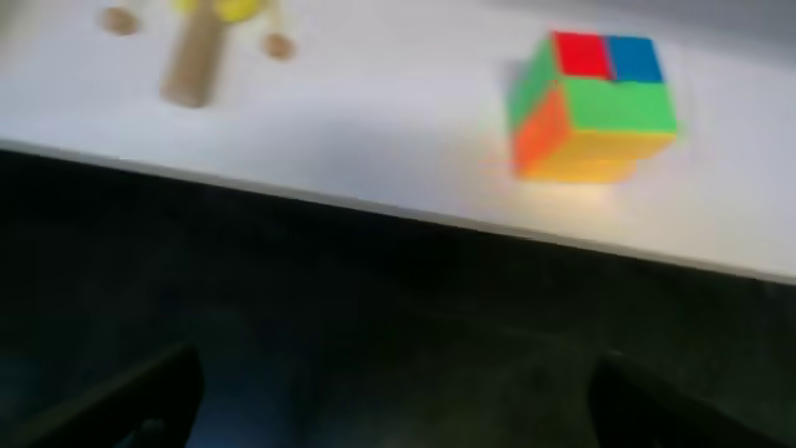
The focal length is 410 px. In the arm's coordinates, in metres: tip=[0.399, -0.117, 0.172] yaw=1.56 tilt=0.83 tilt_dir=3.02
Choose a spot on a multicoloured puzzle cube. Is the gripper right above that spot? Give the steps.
Multicoloured puzzle cube: at (592, 120)
Spot straight below the gripper: (364, 359)
Offset right in the picture ~ 0.075 m
Offset up in the picture ~ 0.087 m
Picture right, in the arm's axes = (cos(yaw), sin(yaw)) = (cos(1.56), sin(1.56)) = (0.011, 1.000)
Picture up, in the arm's axes = (-sin(yaw), cos(yaw)) = (-1.000, 0.011)
Move = offset right * picture right + offset up * picture up = 0.075 * (0.011, 1.000) + 0.087 * (-1.000, 0.011) = (-0.086, 0.076) m
Goal = tip + move = (0.399, -0.117) + (-0.086, 0.076) = (0.313, -0.041) m
Length of the move = sqrt((-0.086)**2 + 0.076**2) = 0.115 m
Lined up (within 0.02 m)? 0.115 >= 0.02, so no
